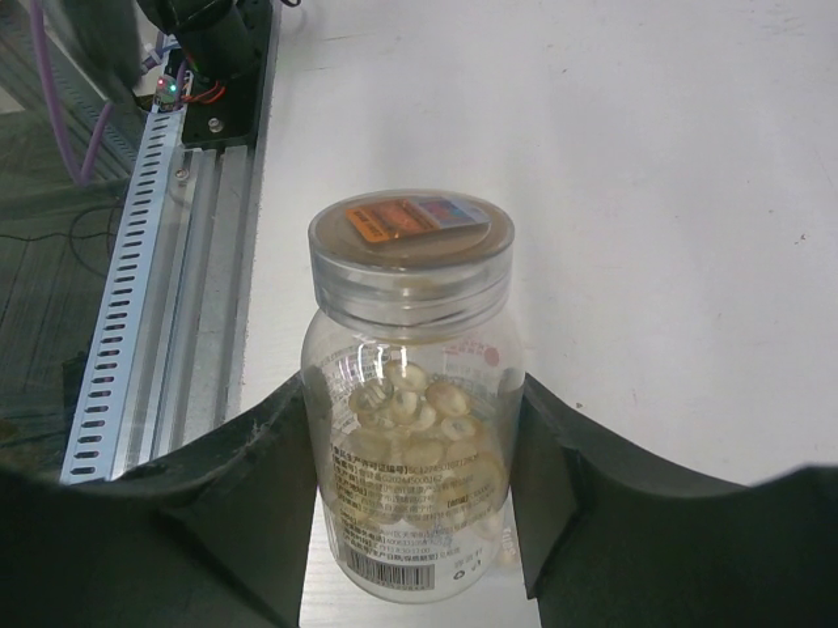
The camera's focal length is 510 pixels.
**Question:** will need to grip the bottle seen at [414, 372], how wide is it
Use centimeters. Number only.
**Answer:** 4.8

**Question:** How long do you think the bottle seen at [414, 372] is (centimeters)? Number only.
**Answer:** 9.8

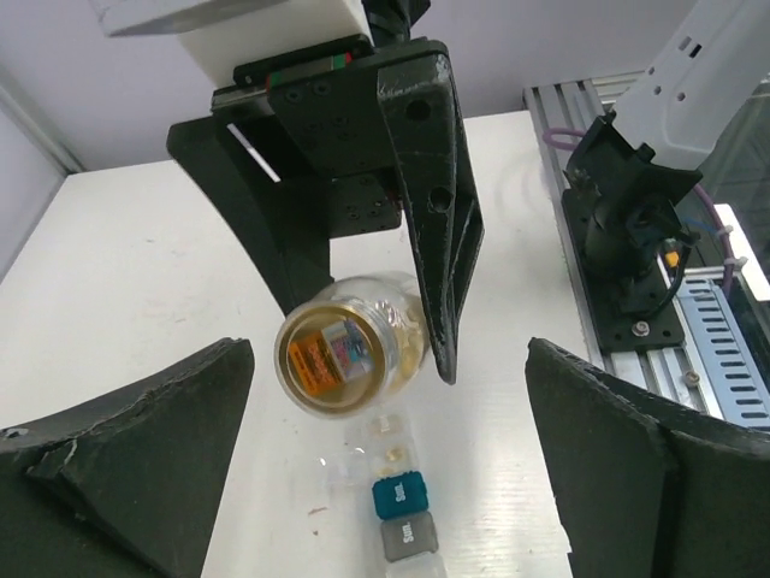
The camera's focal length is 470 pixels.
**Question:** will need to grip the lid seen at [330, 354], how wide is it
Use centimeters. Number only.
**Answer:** 3.7

